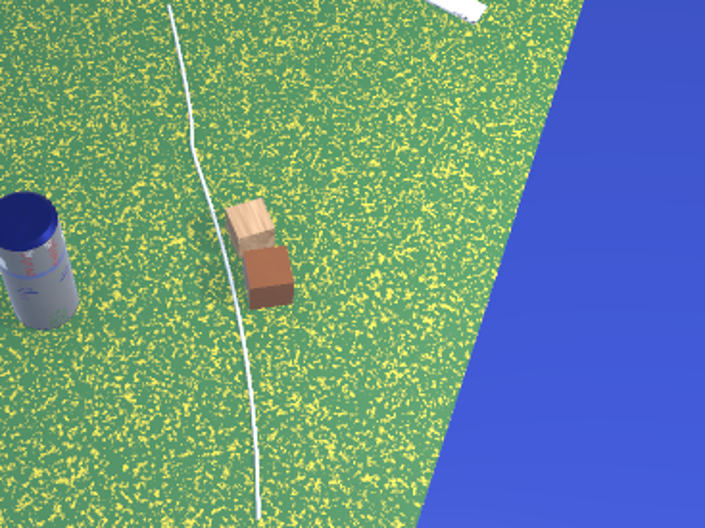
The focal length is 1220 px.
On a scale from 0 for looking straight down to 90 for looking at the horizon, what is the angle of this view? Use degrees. 31°.
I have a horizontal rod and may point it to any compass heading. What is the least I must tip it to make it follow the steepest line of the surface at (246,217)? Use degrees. 0°.
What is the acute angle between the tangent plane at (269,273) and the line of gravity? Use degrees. 90°.
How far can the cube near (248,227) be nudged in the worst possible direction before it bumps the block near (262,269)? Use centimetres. 1.5 cm.
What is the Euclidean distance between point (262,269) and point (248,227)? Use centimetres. 4.5 cm.
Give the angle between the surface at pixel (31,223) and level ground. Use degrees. 0°.
